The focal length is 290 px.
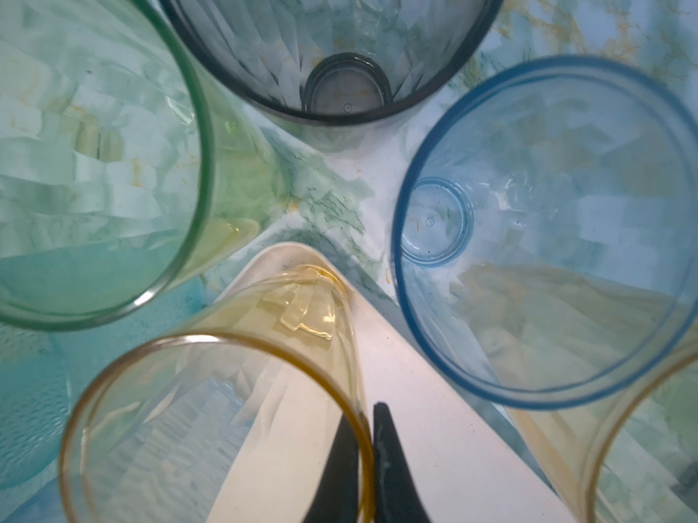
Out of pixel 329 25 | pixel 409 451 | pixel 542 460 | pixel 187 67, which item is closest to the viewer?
pixel 187 67

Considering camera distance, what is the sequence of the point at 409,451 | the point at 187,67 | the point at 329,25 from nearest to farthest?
the point at 187,67
the point at 329,25
the point at 409,451

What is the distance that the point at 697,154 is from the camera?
0.070 m

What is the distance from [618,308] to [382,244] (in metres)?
0.143

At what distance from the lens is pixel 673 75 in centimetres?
20.2

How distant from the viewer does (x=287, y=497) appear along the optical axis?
23.0cm

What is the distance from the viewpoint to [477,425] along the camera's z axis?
9.28 inches

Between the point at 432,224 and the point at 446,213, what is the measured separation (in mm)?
12

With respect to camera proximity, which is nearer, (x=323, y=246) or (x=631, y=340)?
(x=631, y=340)

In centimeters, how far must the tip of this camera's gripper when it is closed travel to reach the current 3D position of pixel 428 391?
15.6

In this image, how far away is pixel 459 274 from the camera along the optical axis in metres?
0.220

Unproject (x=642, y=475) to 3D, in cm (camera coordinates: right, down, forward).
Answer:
(24.9, 17.1, 24.8)

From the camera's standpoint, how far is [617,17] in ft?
0.643

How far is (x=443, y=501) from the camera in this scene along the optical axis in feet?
0.813

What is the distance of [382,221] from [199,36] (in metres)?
0.162

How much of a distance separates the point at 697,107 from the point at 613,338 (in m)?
0.245

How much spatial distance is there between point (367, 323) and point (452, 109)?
171 millimetres

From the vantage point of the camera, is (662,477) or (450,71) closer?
(450,71)

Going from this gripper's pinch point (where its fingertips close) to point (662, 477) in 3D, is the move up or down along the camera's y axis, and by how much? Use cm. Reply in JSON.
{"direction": "down", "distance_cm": 12.4}

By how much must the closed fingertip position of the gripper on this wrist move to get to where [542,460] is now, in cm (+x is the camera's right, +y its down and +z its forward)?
(7.0, 2.0, 1.3)

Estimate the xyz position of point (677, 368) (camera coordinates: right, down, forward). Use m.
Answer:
(0.089, 0.027, 0.078)

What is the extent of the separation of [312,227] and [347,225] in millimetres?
26

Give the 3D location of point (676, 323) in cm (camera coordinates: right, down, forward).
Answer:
(8.9, 1.6, 7.8)

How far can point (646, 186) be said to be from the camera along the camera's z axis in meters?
0.082

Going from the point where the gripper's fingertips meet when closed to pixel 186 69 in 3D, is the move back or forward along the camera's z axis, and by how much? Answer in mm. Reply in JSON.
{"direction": "back", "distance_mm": 30}

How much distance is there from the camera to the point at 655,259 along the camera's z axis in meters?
0.084

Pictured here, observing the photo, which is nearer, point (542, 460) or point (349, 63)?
point (542, 460)
